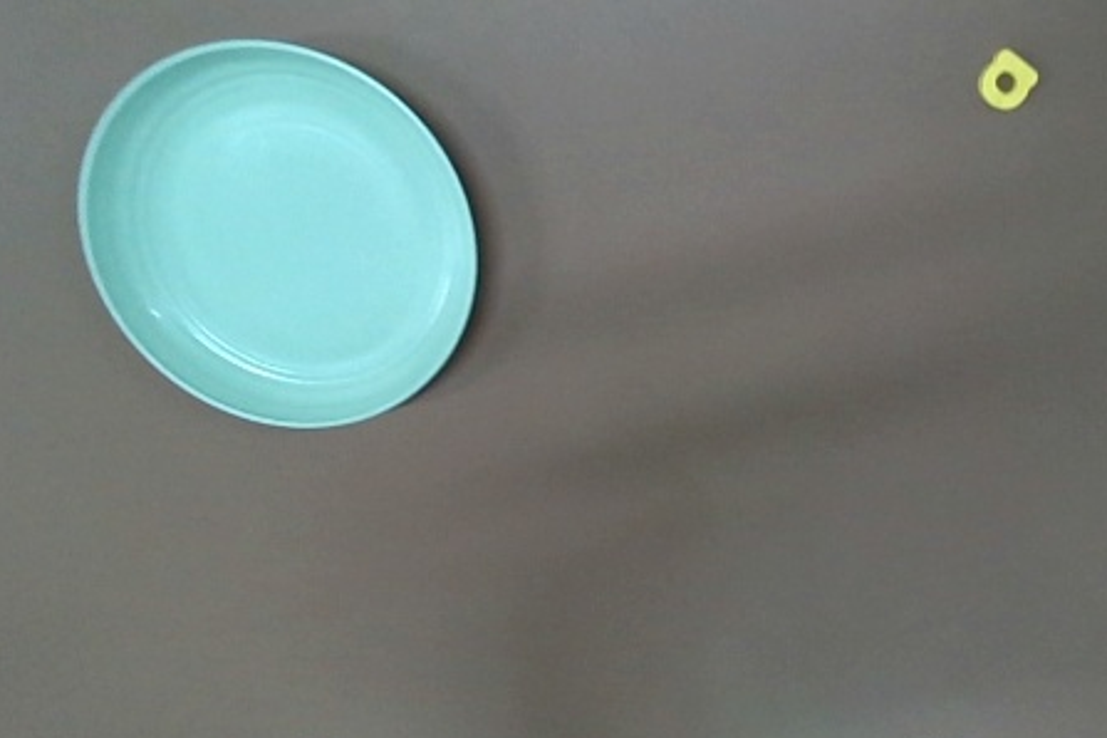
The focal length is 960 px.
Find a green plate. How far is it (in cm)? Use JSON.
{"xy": [281, 243], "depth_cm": 50.5}
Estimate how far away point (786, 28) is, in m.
0.475
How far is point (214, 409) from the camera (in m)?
0.543
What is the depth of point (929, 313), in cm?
53.0
